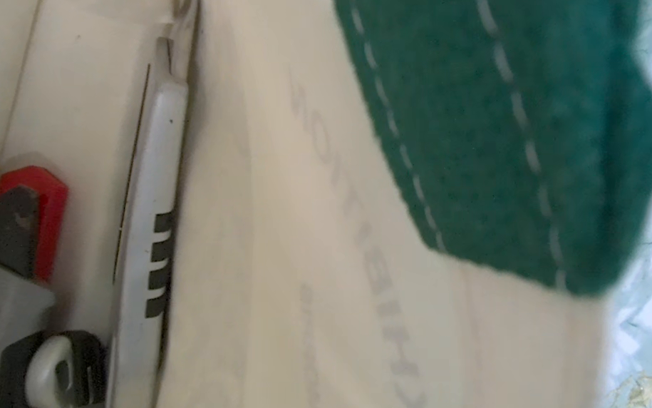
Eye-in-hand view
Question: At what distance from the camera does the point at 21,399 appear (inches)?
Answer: ~7.2 inches

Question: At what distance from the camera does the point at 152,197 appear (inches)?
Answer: ~7.4 inches

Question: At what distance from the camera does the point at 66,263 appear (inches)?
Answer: ~8.1 inches

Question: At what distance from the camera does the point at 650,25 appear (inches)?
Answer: ~8.7 inches

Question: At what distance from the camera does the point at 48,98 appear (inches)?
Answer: ~7.9 inches

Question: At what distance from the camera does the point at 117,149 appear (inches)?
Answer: ~8.0 inches

